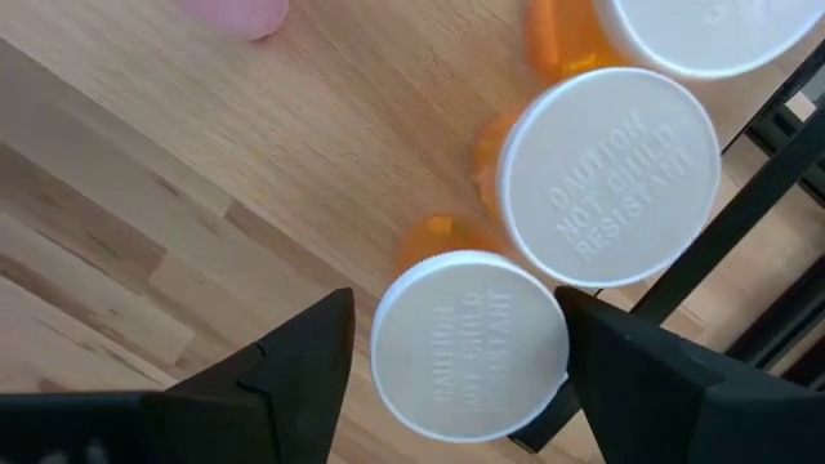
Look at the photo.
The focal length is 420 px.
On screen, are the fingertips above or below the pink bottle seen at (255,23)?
below
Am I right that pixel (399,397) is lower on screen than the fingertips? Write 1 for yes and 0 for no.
1
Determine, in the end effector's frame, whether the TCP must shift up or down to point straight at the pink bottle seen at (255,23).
up
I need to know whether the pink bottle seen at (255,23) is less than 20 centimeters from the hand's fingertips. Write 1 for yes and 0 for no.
1
